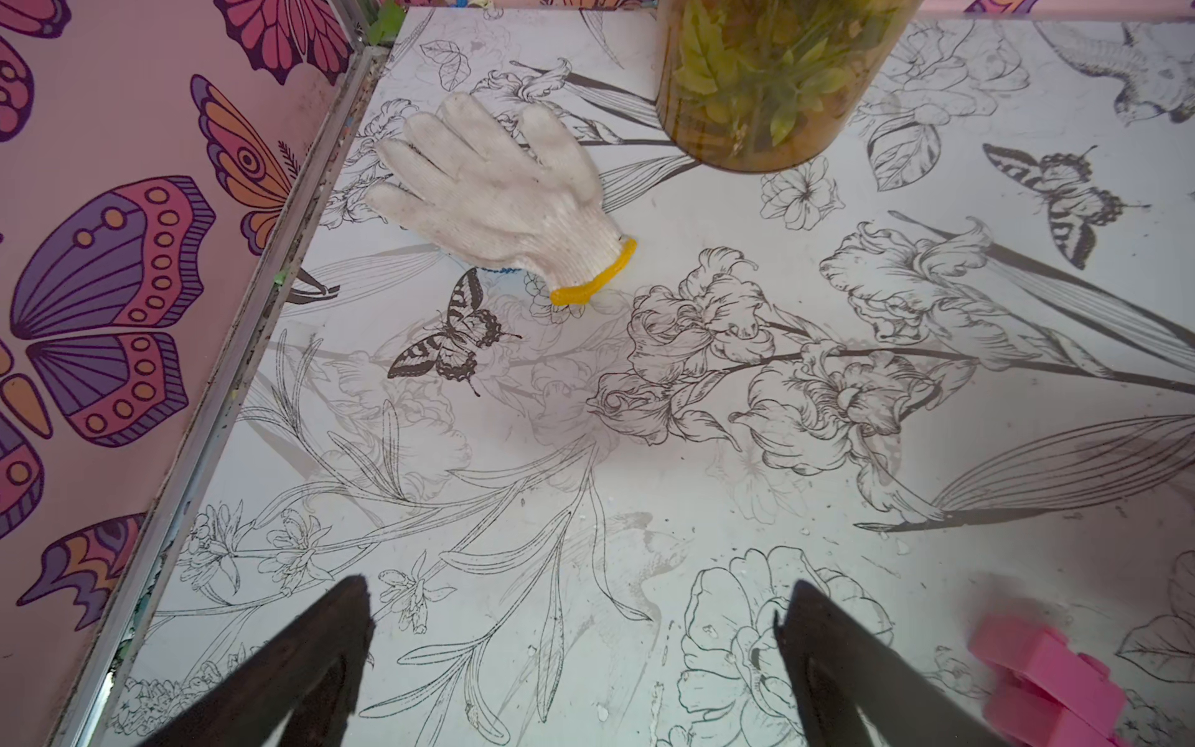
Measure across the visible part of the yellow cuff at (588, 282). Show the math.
Real size ≈ 6.3 cm
Edges: (557, 305), (633, 252)
Apparent size = √((633 − 557)² + (305 − 252)²) = 93 px
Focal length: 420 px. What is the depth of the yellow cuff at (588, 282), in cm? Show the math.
Distance = focal length × real size ÷ apparent size = 420 × 6.3 ÷ 93 = 28.5 cm
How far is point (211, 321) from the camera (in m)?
0.343
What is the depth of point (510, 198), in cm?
30.3
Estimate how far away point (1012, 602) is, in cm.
20.7
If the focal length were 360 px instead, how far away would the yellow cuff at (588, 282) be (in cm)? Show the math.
Distance = focal length × real size ÷ apparent size = 360 × 6.3 ÷ 93 = 24.4 cm
